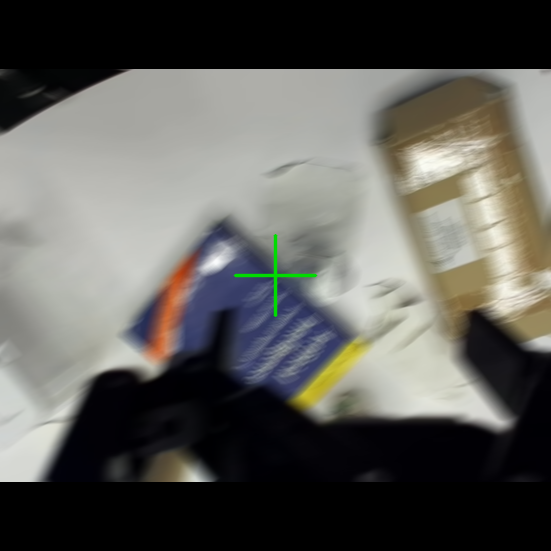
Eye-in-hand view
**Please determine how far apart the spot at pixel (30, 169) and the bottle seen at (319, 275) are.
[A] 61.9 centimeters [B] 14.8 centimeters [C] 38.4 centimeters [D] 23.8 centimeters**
[C] 38.4 centimeters

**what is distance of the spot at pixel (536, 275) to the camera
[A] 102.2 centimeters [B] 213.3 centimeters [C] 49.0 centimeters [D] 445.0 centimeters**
[C] 49.0 centimeters

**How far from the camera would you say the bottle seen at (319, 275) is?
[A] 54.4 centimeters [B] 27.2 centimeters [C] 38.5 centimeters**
[C] 38.5 centimeters

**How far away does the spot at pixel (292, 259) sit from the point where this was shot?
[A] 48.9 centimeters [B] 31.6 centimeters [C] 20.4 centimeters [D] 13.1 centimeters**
[A] 48.9 centimeters

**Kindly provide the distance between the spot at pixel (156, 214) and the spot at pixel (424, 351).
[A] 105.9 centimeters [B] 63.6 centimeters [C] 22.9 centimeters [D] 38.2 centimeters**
[D] 38.2 centimeters

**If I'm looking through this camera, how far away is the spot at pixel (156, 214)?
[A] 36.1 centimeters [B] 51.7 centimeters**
[B] 51.7 centimeters

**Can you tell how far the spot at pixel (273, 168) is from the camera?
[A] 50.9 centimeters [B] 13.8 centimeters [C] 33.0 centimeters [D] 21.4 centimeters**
[A] 50.9 centimeters

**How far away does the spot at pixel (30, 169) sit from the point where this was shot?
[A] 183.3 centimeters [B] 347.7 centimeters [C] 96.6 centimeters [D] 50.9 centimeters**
[D] 50.9 centimeters

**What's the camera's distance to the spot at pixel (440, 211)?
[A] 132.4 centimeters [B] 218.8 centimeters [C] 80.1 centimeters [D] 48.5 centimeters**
[D] 48.5 centimeters

